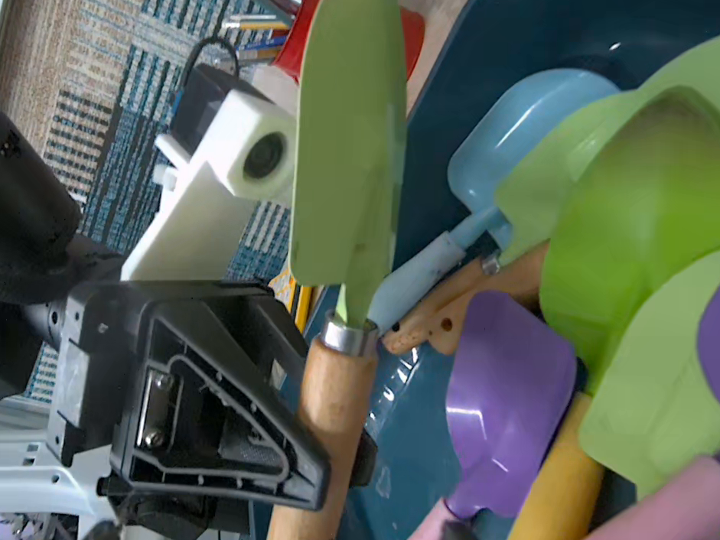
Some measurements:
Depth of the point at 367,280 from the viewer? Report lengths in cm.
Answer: About 16.8 centimeters.
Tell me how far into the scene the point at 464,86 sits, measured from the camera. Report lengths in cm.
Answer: It's roughly 28.7 centimeters from the lens.
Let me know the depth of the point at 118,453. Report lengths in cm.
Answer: The camera is 18.9 centimeters from the point at 118,453.
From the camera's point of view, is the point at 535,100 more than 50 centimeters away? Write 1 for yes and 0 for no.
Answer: 0
